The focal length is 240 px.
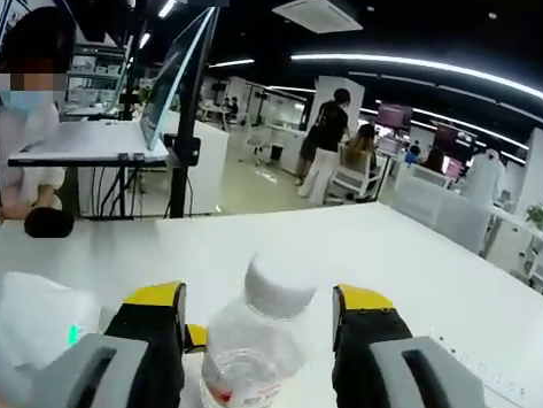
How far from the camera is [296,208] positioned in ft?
9.165

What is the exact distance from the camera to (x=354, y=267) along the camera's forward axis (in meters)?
0.450

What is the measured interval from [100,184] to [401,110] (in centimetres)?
363.9

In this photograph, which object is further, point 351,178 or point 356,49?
point 356,49

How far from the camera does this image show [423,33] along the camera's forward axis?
7.135ft

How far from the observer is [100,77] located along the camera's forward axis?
2.798m

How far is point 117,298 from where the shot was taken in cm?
23.7

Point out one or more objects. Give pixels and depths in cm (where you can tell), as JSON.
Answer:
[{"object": "crumpled white bag", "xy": [22, 321]}, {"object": "bottle", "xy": [251, 355], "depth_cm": 10.1}]

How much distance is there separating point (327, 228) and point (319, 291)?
260 millimetres

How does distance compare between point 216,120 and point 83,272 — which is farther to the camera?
point 216,120

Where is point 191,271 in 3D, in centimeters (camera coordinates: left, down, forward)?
(11.5, 10.1, 33.2)

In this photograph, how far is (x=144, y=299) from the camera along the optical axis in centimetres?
8.3

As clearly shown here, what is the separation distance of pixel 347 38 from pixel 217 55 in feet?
8.525

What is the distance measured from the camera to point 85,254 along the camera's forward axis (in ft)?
0.909

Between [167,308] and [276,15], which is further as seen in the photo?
[276,15]

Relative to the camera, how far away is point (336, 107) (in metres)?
2.678

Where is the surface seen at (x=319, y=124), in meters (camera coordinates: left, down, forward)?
(-0.619, -0.989, 2.907)

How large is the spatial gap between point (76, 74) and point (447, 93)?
6.870 meters
